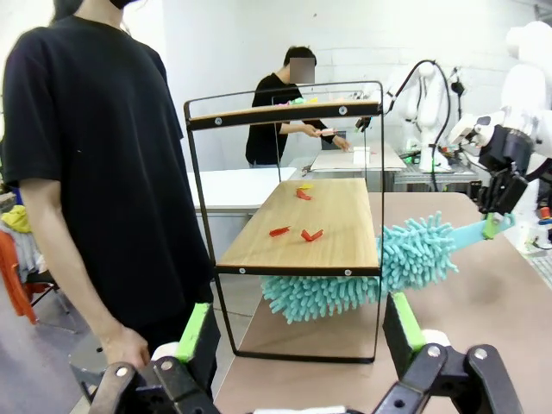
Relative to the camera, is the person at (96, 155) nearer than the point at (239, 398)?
No.
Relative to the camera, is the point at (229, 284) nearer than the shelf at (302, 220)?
No.
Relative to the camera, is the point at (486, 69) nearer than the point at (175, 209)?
No.
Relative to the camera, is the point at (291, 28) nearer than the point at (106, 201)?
No.
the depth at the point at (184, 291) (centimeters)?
Seen from the camera, the point at (184, 291) lies at a depth of 63.8 cm.
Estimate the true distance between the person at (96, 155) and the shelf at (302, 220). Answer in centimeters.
The straight-line distance between the person at (96, 155) and the shelf at (302, 220) is 34.7 cm.
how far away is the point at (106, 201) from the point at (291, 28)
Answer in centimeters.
Taking depth into account, the point at (291, 28) and the point at (106, 201) are 333.0 cm apart.
